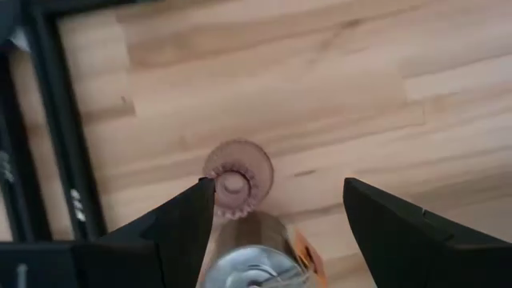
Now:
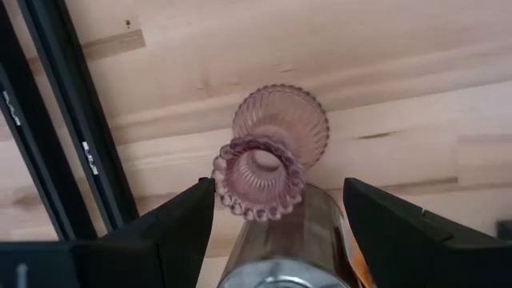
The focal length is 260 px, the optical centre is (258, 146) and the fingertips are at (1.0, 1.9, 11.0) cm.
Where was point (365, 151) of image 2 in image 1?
[299, 185]
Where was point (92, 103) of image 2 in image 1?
[84, 159]
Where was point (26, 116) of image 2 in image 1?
[19, 172]
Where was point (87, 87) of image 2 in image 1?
[82, 146]
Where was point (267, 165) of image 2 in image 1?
[233, 189]
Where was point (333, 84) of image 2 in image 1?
[275, 138]
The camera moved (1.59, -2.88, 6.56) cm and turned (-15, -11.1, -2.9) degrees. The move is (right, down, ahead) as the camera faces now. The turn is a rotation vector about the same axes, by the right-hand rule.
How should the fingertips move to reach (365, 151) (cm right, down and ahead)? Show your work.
Match in image 1: (299, 185)
Lens distortion: small
Without the rotation = (299, 185) rotated by (15, 11.1, 2.9) degrees = (352, 120)
Parallax in y = 120 - 151 = -31 px
Pixels from centre = 120 - 146 = -26 px
Depth = (focal length × move down - pixels from centre × move ahead) / parallax = (260 × (-2.88) - (-26) × 6.56) / (-31) = (-748.8 - (-170.56)) / (-31) = -578.24 / (-31) = 18.7 cm
Right of the camera = (x - centre x) × depth / focal length = (365 - 258) × 18.7 / 260 = 7.7 cm
Down from the camera = (y - centre y) × depth / focal length = (151 - 146) × 18.7 / 260 = 0.4 cm
Offset = (right, down, depth) - fingertips = (7.7, 0.4, 18.7) - (1.0, 1.9, 11.0) = (6.7, -1.5, 7.7) cm
Between the fingers? no
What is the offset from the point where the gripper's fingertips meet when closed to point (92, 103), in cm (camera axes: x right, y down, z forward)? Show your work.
Match in image 1: (84, 159)
Lens distortion: small
Without the rotation = (84, 159) rotated by (15, 11.1, 2.9) degrees = (148, 85)
Parallax in x = 148 - 92 = 56 px
Pixels from centre = 148 - 258 = -110 px
Depth = (focal length × move right - pixels from centre × move ahead) / parallax = (260 × 1.59 - (-110) × 6.56) / 56 = (413.4 - (-721.6)) / 56 = 1135 / 56 = 20.3 cm
Right of the camera ≈ -13.1 cm
Down from the camera ≈ -3.4 cm
Offset = (right, down, depth) - fingertips = (-13.1, -3.4, 20.3) - (1.0, 1.9, 11.0) = (-14.1, -5.3, 9.3) cm
Between the fingers? no
